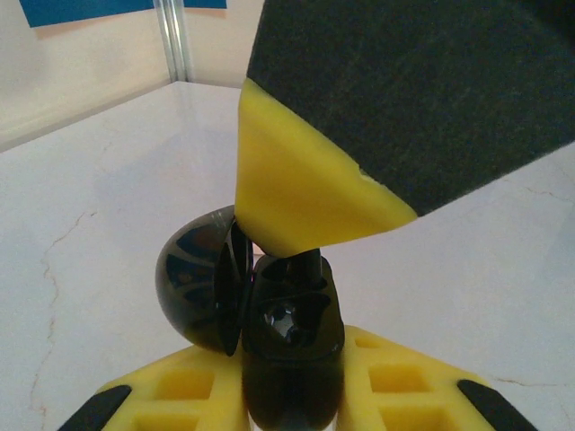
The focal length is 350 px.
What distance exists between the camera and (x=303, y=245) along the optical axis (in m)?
0.073

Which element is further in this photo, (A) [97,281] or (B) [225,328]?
(A) [97,281]

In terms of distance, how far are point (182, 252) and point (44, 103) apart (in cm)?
59.1

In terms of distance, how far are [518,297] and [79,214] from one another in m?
0.383

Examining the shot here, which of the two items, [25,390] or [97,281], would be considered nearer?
[25,390]

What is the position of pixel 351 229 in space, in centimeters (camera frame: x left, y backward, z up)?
(-1.1, -6.2, -0.3)

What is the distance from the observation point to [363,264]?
0.280 metres

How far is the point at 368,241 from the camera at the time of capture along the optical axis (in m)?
0.303

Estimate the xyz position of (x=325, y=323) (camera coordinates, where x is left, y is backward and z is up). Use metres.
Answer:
(-0.008, -0.073, -0.022)

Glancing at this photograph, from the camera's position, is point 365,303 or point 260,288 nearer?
point 260,288

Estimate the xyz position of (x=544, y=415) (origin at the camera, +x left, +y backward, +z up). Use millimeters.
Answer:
(-136, -186, -106)

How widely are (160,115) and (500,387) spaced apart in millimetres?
546

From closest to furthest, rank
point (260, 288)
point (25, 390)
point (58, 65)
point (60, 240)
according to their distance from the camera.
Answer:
point (260, 288), point (25, 390), point (60, 240), point (58, 65)

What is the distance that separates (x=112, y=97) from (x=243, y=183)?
0.662 metres

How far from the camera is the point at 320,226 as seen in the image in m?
0.066

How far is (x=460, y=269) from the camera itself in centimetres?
27.3

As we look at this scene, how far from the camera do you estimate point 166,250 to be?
0.234ft

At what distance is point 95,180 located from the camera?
393mm

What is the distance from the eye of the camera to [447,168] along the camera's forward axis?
52 mm

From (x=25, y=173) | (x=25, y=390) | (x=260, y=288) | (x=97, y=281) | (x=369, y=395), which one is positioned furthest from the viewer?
(x=25, y=173)

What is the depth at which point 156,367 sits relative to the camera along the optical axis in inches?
2.67

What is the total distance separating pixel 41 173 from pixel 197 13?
1.490 feet

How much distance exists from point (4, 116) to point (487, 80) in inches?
23.87
